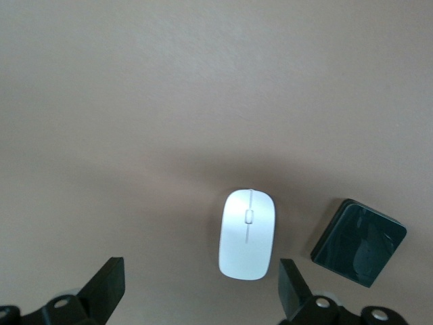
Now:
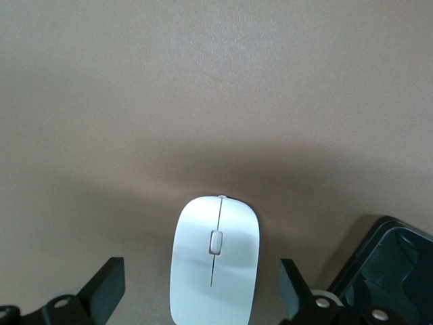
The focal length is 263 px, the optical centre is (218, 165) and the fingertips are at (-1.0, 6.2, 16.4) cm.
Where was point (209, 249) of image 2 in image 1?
[245, 221]
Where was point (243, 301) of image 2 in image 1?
[265, 250]
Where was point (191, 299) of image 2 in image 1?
[233, 253]
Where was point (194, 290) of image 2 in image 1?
[235, 246]
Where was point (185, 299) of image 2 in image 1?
[229, 253]
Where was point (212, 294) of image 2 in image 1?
[247, 248]
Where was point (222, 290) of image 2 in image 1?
[253, 244]
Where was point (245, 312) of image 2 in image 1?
[267, 258]
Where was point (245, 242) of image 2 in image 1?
[267, 216]
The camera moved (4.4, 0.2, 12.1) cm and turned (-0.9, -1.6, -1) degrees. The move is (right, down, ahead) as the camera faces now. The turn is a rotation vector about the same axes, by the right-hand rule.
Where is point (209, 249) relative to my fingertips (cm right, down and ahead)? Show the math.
Same point in image 1: (245, 221)
Lens distortion: small
Corrected for the turn = (245, 221) rotated by (0.9, 1.6, 1) degrees = (251, 217)
Shift in x = 251 − 209 = 42 px
Pixels from centre = 251 − 218 = 33 px
Depth = (focal length × move right − pixels from centre × move ahead) ÷ shift = (263 × 4.4 − 33 × 12.1) ÷ 42 = (1157.2 − 399.3) ÷ 42 = 757.9 ÷ 42 = 18.0 cm
Right of the camera = (x − centre x) × depth ÷ focal length = (209 − 218) × 18.0 ÷ 263 = -0.6 cm
Down from the camera = (y − centre y) × depth ÷ focal length = (249 − 165) × 18.0 ÷ 263 = 5.7 cm
Offset = (right, down, depth) − fingertips = (-0.6, 5.7, 18.0) − (-1.0, 6.2, 16.4) = (0.4, -0.5, 1.6) cm
Between the fingers? no
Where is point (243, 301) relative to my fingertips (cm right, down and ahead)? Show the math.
Same point in image 1: (265, 250)
Lens distortion: small
Corrected for the turn = (265, 250) rotated by (0.9, 1.6, 1) degrees = (271, 247)
Shift in y = 247 − 301 = -54 px
Pixels from centre = 247 − 165 = 82 px
Depth = (focal length × move down − pixels from centre × move ahead) ÷ shift = (263 × 0.2 − 82 × 12.1) ÷ (-54) = (52.6 − 992.2) ÷ (-54) = -939.6 ÷ (-54) = 17.4 cm
Right of the camera = (x − centre x) × depth ÷ focal length = (243 − 218) × 17.4 ÷ 263 = 1.7 cm
Down from the camera = (y − centre y) × depth ÷ focal length = (301 − 165) × 17.4 ÷ 263 = 9.0 cm
Offset = (right, down, depth) − fingertips = (1.7, 9.0, 17.4) − (-1.0, 6.2, 16.4) = (2.7, 2.8, 1.0) cm
Between the fingers? no
